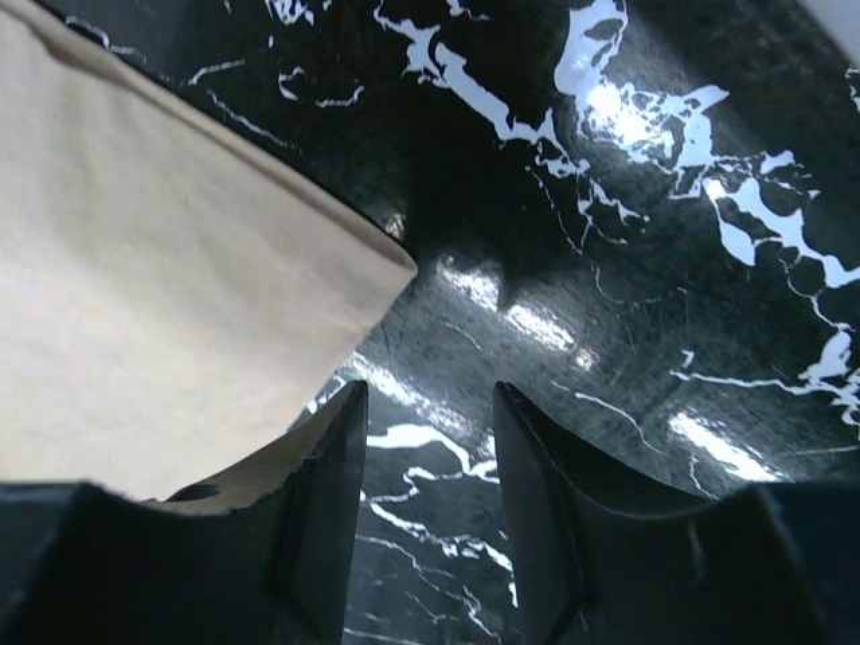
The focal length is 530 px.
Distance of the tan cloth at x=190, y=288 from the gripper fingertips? Around 9.2 cm
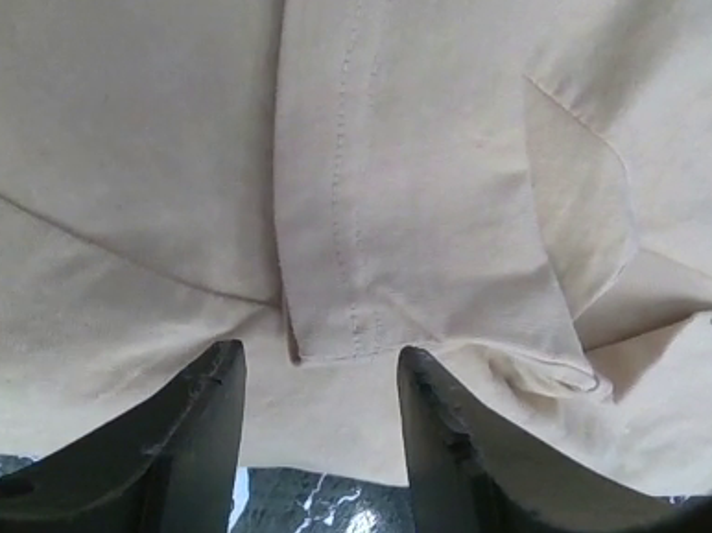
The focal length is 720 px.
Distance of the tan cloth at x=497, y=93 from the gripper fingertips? Around 8.7 cm
